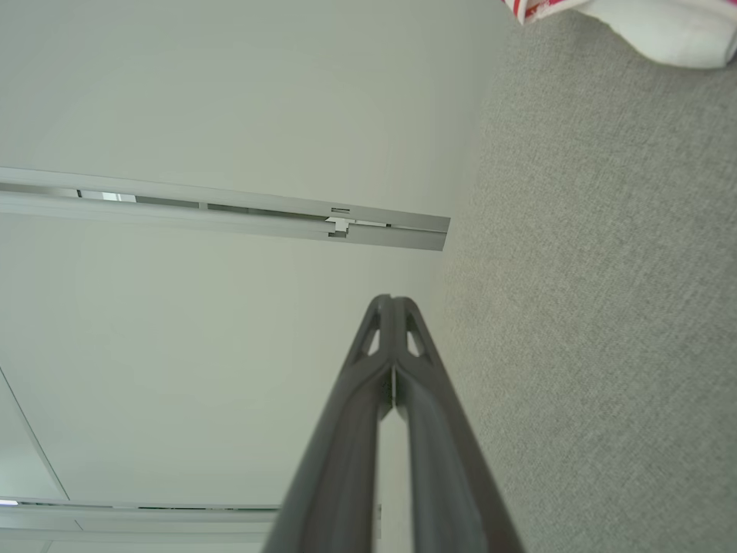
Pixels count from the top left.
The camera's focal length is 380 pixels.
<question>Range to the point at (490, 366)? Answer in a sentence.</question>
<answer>It's about 297 mm away.</answer>
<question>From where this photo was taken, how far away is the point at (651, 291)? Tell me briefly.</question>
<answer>About 151 mm.</answer>
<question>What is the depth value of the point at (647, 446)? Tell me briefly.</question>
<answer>About 148 mm.</answer>
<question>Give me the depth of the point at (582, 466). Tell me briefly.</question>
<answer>Close to 184 mm.</answer>
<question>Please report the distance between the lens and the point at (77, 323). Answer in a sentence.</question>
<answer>That's 714 mm.</answer>
